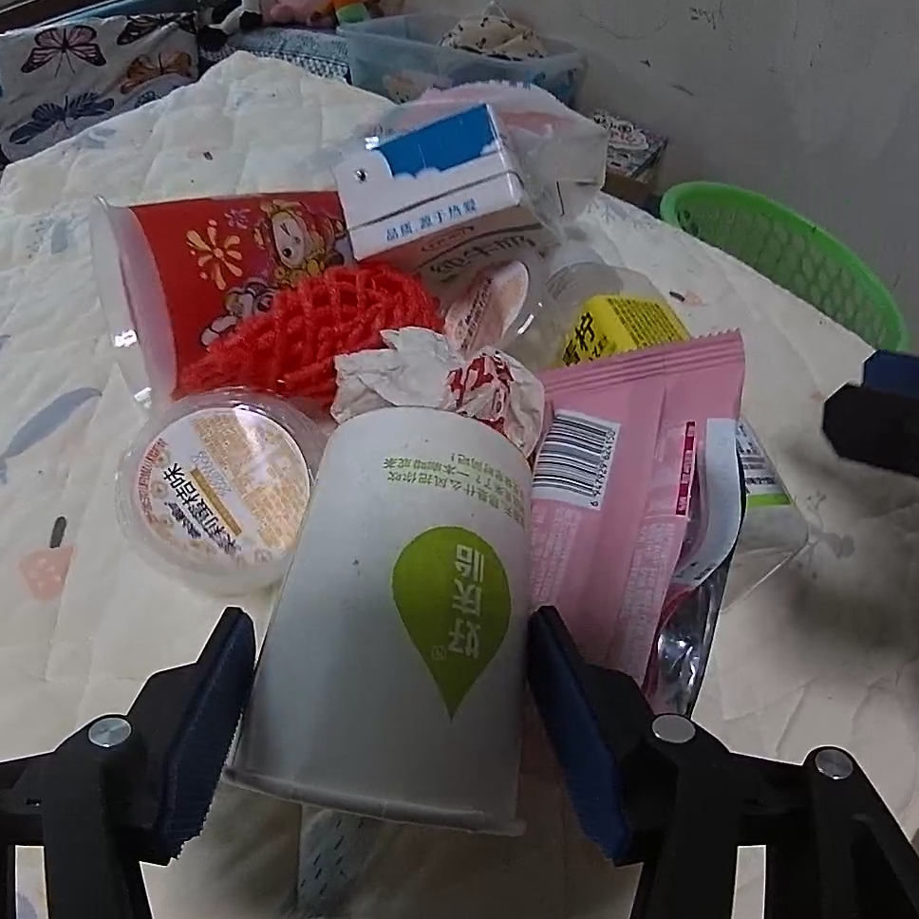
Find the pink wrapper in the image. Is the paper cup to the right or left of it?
left
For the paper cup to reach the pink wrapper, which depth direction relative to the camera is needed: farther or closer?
farther
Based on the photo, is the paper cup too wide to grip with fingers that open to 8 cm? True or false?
false
